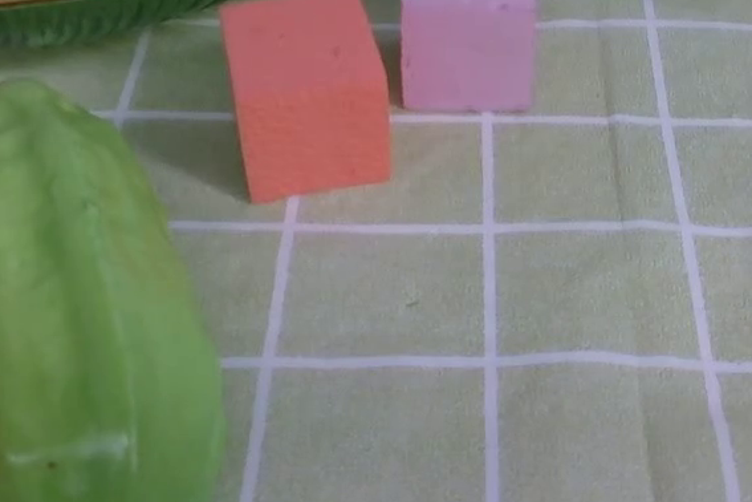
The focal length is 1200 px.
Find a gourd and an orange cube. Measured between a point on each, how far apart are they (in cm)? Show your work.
Gourd: at (72, 353), depth ~ 21.0 cm
Orange cube: at (308, 75), depth ~ 27.8 cm
Gap in the image plane ~ 6.0 cm
Depth gap = 27.8 - 21.0 = 6.8 cm
Total distance = sqrt(gap in the image plane**2 + depth gap**2) = sqrt(6.0**2 + 6.8**2) = 9.1 cm
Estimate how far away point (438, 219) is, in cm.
29.1
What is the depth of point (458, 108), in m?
0.32
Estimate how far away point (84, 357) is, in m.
0.21
